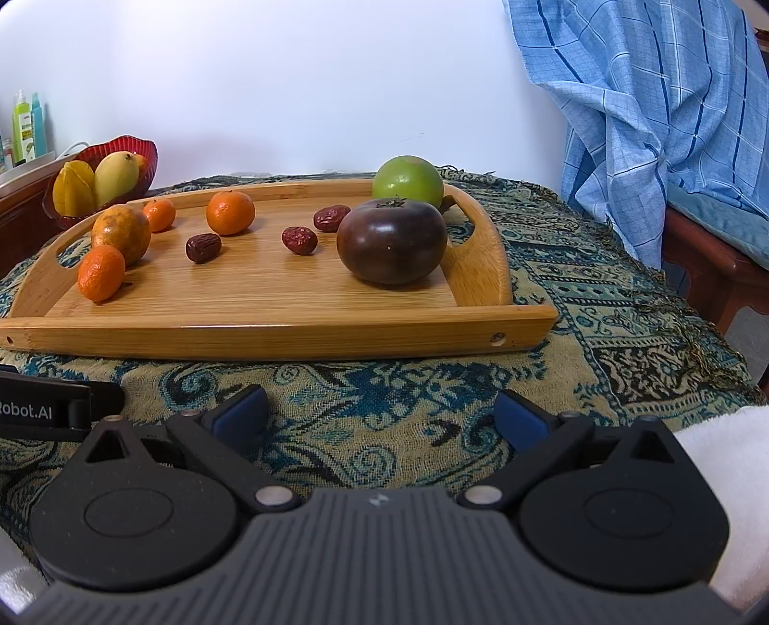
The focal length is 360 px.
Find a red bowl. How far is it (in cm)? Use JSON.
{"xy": [92, 155], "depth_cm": 44.7}
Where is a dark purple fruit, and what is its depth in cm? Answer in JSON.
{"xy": [388, 242], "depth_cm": 18.9}
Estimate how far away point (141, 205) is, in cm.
33.6
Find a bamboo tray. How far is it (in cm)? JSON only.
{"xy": [260, 302], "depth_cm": 19.9}
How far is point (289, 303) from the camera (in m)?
0.198
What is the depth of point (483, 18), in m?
0.487
